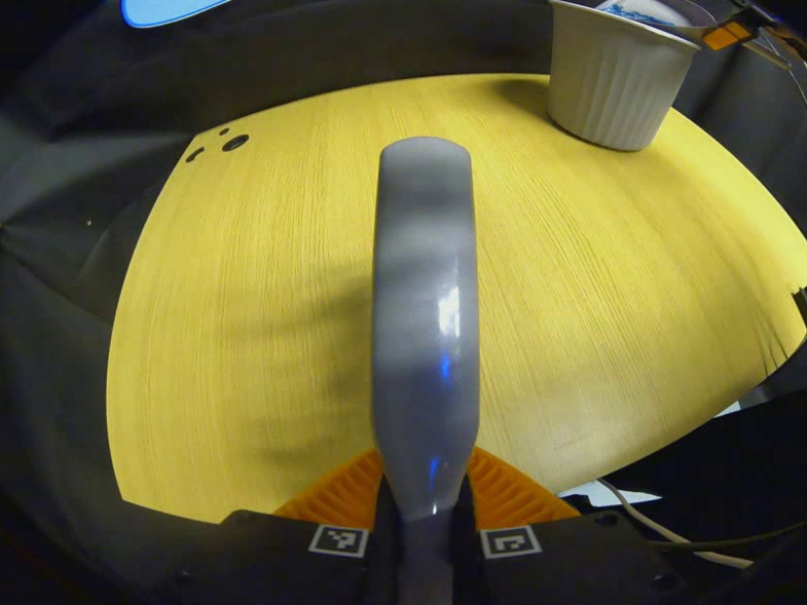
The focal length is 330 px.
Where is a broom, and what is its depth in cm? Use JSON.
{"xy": [426, 313], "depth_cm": 11.0}
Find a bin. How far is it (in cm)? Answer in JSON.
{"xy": [612, 76], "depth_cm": 28.4}
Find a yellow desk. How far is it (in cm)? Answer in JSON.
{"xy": [593, 313], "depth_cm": 27.7}
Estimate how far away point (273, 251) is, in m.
0.34
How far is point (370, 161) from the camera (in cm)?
40.3
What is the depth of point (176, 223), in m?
0.39
